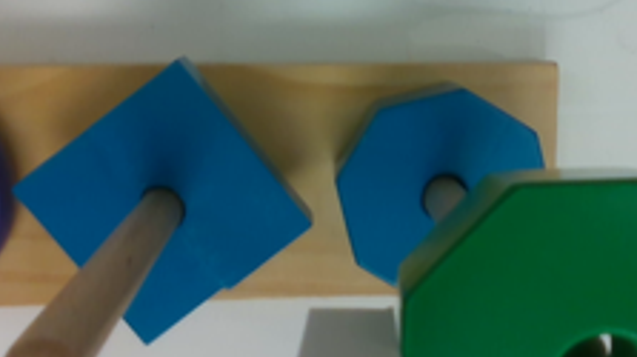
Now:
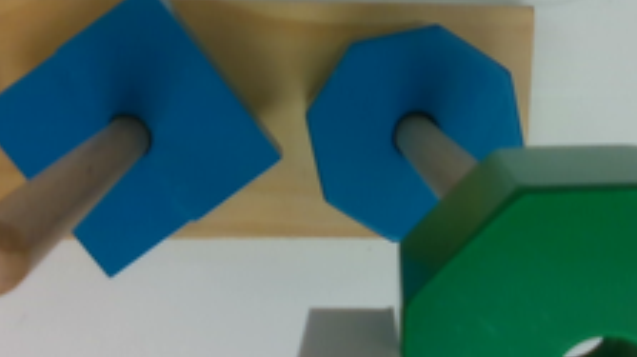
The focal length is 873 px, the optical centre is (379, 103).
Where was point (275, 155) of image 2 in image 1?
[306, 222]
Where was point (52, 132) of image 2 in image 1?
[88, 206]
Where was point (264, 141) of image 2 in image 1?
[294, 207]
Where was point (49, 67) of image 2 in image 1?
[84, 142]
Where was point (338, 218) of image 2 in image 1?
[368, 278]
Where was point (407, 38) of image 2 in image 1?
[433, 102]
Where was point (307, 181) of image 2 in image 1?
[336, 240]
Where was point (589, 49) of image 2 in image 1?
[614, 101]
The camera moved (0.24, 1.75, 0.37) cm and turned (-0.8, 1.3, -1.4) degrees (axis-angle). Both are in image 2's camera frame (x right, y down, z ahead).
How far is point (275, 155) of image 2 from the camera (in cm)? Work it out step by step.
In image 1: (306, 222)
Lens distortion: small
Corrected for the turn = (306, 222) rotated by (0.8, -1.3, 1.4) degrees = (283, 208)
Disparity in y = 208 − 155 = 53 px
Pixels from centre = 208 − 103 = 105 px
Depth = (focal length × move down − pixels from centre × move ahead) / disparity = (873 × 1.75 − 105 × 0.37) / 53 = (1527.75 − 38.85) / 53 = 1488.9 / 53 = 28.1 cm
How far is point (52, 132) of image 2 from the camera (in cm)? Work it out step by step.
In image 1: (88, 206)
Lens distortion: small
Corrected for the turn = (88, 206) rotated by (0.8, -1.3, 1.4) degrees = (64, 187)
Disparity in y = 187 − 132 = 55 px
Pixels from centre = 187 − 103 = 84 px
Depth = (focal length × move down − pixels from centre × move ahead) / disparity = (873 × 1.75 − 84 × 0.37) / 55 = (1527.75 − 31.08) / 55 = 1496.67 / 55 = 27.2 cm
